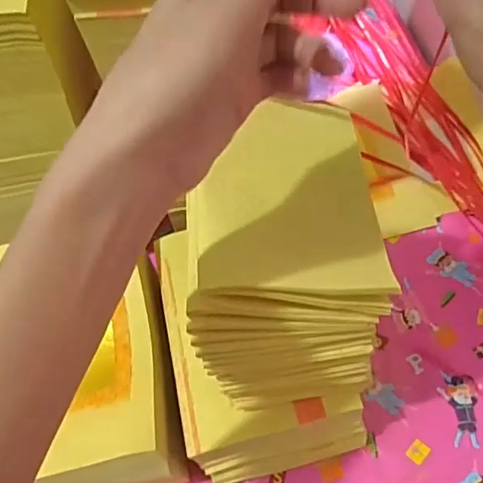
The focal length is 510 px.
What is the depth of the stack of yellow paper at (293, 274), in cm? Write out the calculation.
Edge pixels: (275, 100), (275, 406)
True size ≈ 22.2 cm
Apparent size = 406 − 100 = 306 px
Depth = focal length × true size / apparent size = 510 × 22.2 / 306 = 37.0 cm
